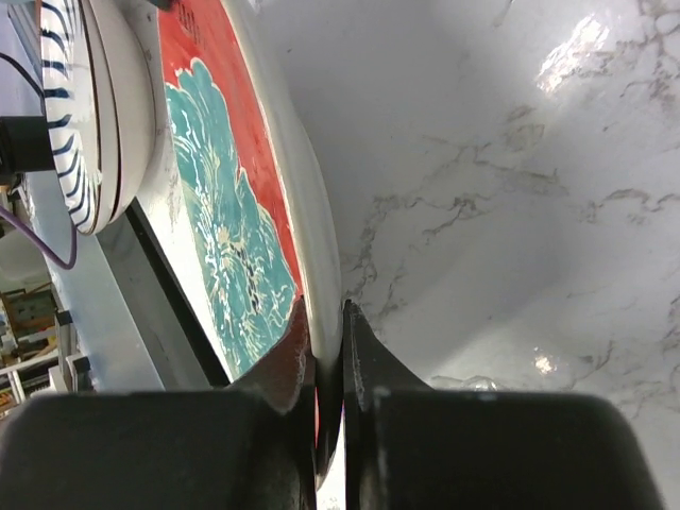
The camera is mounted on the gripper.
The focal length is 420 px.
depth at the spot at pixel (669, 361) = 4 inches
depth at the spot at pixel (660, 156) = 4 inches
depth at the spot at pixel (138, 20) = 12 inches
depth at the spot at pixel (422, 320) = 7 inches
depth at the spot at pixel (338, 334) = 4 inches
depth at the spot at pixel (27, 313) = 140 inches
